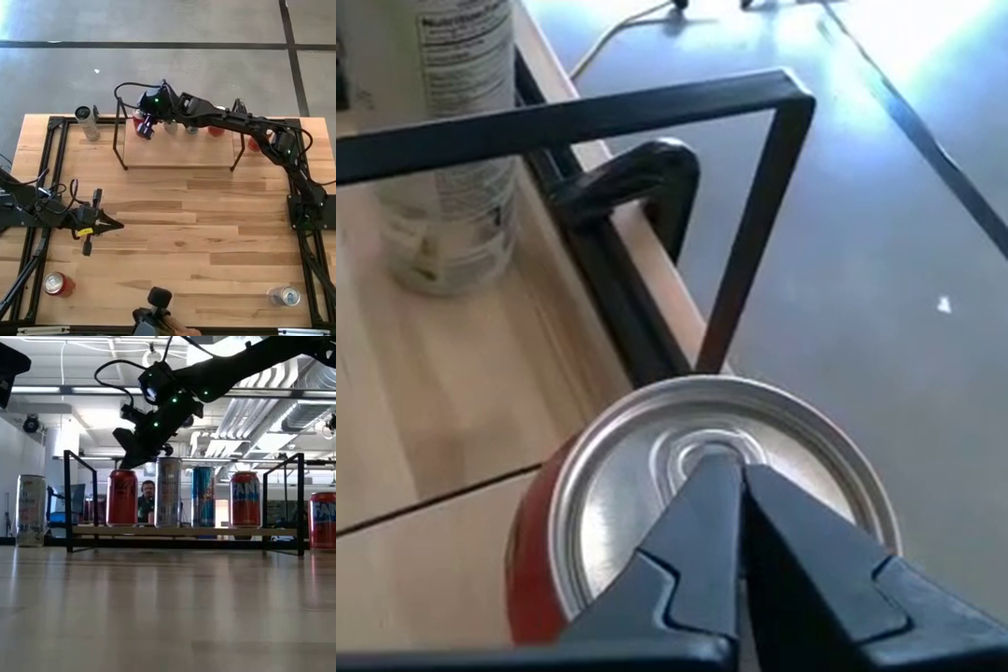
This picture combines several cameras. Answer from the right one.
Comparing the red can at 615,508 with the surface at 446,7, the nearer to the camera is the red can at 615,508.
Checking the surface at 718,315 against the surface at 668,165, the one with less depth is the surface at 718,315.
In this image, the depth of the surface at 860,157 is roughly 182cm.
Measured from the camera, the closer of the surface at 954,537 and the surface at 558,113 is the surface at 558,113.
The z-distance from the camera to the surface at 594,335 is 33cm.
